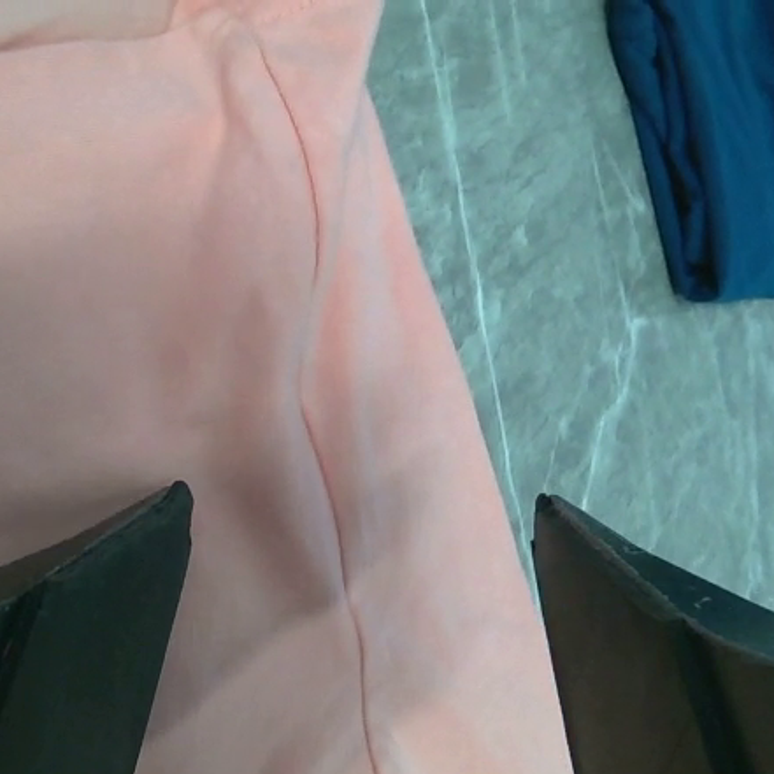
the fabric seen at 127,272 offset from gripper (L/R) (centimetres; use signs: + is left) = 5.5
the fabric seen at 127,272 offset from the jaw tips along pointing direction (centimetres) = 4.6
